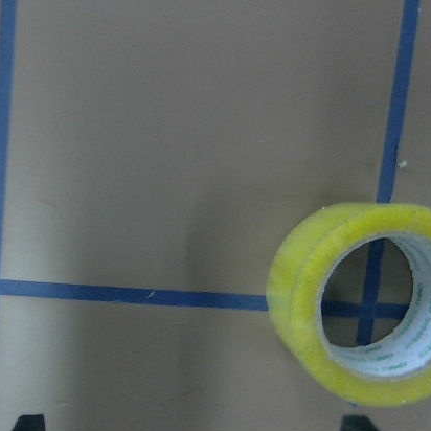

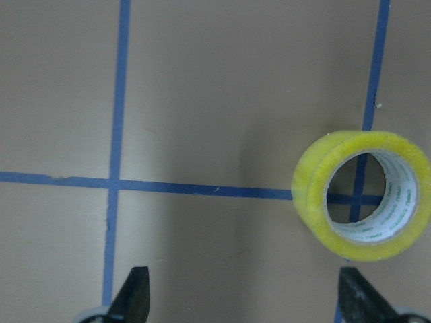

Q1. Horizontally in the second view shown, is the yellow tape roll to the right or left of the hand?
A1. Right

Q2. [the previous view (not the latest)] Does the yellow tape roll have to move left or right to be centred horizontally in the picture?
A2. Left

